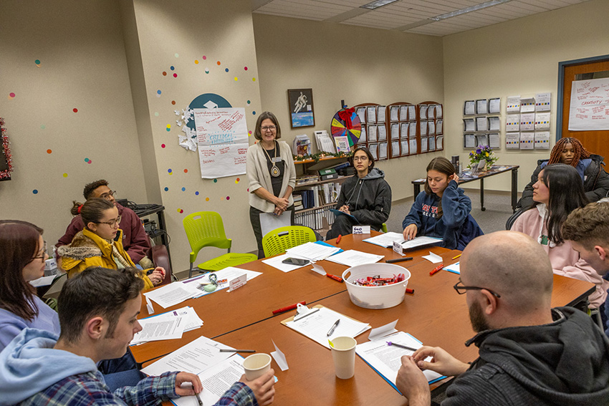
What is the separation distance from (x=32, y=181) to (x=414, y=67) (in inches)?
247

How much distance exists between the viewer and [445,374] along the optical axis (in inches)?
46.4

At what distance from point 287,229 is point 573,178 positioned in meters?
1.96

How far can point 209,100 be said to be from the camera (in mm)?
4227

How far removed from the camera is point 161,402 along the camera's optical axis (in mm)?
1195

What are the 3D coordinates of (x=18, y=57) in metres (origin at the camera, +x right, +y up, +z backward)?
(-2.69, 1.37, -3.55)

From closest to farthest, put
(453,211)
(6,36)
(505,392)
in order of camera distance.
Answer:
(505,392)
(453,211)
(6,36)

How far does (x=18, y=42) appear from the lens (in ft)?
11.6

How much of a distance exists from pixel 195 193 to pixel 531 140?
5811 mm

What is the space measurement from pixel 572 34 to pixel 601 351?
681cm

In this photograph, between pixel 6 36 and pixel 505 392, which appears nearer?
pixel 505 392

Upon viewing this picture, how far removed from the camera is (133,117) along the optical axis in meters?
4.28

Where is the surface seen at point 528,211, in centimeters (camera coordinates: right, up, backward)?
(154, -6, -259)

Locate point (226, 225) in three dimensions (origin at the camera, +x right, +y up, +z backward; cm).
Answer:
(-94, -27, -454)

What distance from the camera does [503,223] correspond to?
545 centimetres

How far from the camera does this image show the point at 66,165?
3.88m

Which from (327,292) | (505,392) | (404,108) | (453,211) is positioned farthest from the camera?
(404,108)

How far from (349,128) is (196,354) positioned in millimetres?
5159

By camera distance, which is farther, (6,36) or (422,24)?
(422,24)

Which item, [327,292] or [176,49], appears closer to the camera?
[327,292]

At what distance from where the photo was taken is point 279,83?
5.37 meters

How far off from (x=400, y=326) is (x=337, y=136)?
15.7ft

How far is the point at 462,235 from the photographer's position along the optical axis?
9.25ft
